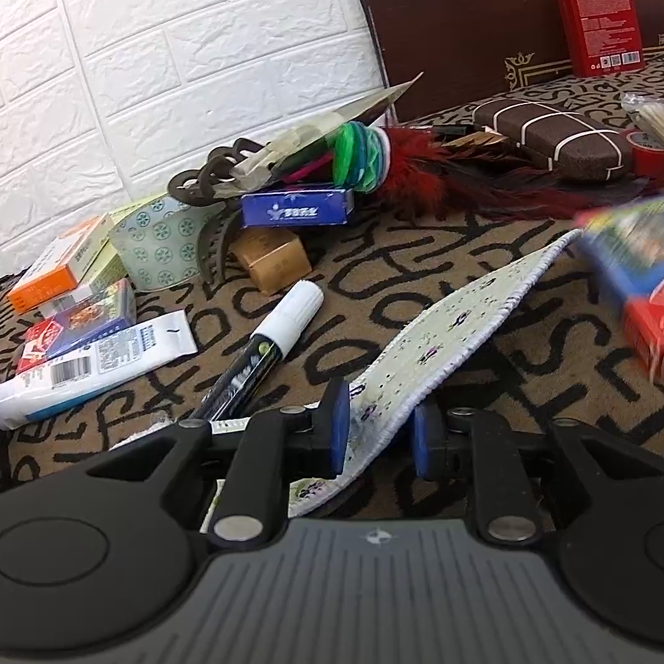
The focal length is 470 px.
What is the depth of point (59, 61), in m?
0.332
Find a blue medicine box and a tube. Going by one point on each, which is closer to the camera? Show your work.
Blue medicine box: at (292, 206), depth ~ 21.4 cm
Tube: at (84, 373), depth ~ 18.7 cm
Comparison: 18.7 < 21.4
Answer: tube
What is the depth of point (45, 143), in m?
0.360
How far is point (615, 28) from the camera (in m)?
0.411
